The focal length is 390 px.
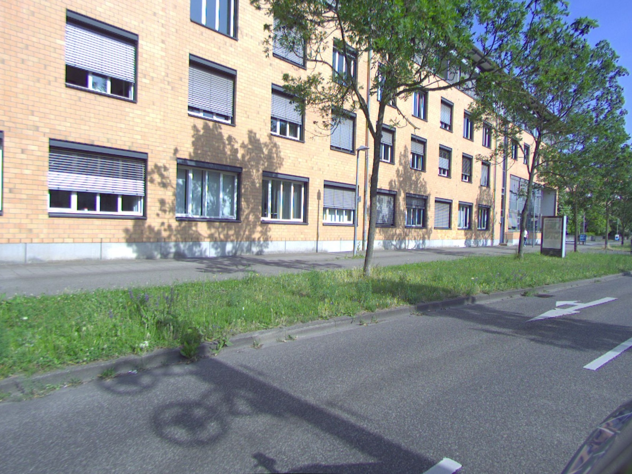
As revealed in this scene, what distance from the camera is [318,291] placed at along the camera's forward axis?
26.1ft

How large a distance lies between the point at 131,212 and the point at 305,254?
687 cm

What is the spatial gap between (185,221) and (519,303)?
10.2 m

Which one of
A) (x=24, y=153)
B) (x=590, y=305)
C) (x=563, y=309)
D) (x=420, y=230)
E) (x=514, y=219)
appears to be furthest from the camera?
(x=514, y=219)

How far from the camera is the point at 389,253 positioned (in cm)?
1881

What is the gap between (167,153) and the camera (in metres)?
12.8

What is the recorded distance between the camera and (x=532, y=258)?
753 inches

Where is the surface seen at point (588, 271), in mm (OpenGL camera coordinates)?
(9482, -1162, -14235)

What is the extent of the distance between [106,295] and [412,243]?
68.2 ft

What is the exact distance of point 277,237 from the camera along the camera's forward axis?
16.5m

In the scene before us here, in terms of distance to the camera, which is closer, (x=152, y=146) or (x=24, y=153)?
(x=24, y=153)

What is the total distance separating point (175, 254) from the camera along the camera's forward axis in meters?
13.2

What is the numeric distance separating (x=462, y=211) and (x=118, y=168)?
2569cm

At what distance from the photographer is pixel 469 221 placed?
31685mm

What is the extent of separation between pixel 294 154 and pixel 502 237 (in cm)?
2637

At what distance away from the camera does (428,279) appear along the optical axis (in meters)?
10.4

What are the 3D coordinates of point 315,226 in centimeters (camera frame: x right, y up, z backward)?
(-7, 48, -1815)

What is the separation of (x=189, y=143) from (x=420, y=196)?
1658 cm

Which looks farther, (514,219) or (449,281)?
(514,219)

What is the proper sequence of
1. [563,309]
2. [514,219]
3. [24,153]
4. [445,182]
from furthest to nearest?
[514,219] > [445,182] > [24,153] > [563,309]

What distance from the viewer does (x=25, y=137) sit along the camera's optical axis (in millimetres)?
9878

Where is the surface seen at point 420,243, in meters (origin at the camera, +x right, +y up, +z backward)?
(6.60, -0.40, -25.41)

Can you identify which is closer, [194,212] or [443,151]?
[194,212]
